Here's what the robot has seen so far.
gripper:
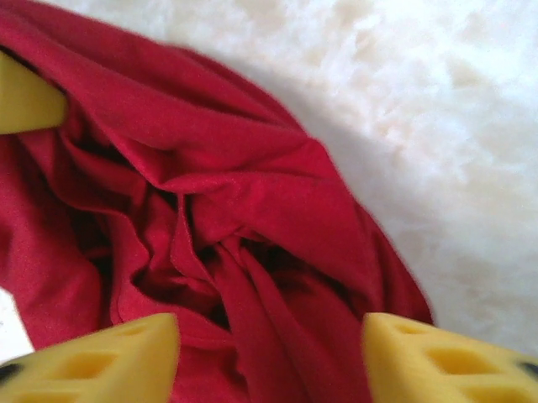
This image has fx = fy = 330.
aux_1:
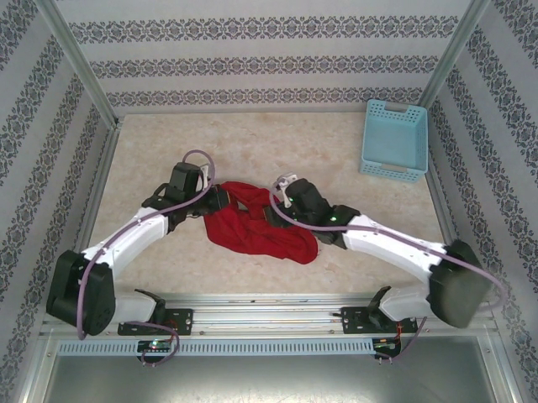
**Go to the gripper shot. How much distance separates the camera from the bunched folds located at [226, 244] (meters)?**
0.169

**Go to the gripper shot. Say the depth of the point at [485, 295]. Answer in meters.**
0.212

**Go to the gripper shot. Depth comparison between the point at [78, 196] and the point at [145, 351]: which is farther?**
point at [78, 196]

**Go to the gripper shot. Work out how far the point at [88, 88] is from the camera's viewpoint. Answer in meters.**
0.130

